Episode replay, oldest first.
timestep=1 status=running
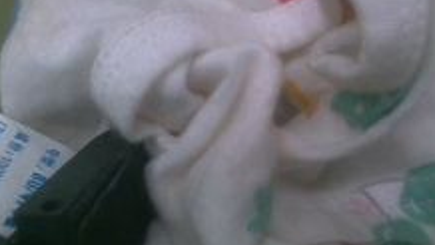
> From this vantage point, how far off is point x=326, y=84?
6.8 centimeters
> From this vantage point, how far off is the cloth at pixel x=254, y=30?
7.2 centimeters
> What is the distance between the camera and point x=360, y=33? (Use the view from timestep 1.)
5.8 centimeters
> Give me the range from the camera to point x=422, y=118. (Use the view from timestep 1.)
7.2 centimeters
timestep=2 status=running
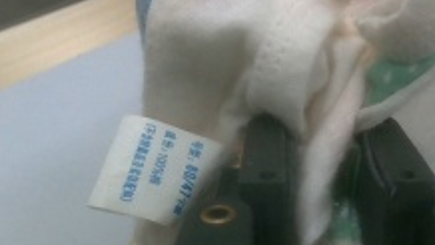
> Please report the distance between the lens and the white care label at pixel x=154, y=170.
9.4 centimeters
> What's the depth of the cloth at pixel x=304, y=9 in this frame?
8.8 centimeters
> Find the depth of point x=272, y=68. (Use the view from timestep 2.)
8.6 centimeters
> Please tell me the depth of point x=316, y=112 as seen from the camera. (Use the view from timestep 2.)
8.9 centimeters
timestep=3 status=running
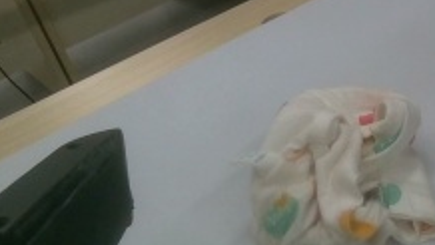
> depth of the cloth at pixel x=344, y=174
23.4 centimeters
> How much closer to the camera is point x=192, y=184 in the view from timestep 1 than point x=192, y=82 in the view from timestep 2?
3.0 centimeters
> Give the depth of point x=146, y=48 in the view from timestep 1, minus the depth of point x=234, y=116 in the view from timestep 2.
-3.0 centimeters
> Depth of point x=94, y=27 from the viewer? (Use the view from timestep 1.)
7.4 centimeters
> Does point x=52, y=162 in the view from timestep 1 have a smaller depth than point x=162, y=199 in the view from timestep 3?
yes
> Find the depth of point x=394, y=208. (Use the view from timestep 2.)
7.2 centimeters
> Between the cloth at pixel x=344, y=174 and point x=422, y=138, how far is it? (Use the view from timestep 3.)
10.4 centimeters
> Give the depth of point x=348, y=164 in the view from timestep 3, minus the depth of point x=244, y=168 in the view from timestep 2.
15.5 centimeters
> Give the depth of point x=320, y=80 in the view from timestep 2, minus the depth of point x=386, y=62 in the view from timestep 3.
-29.3 centimeters
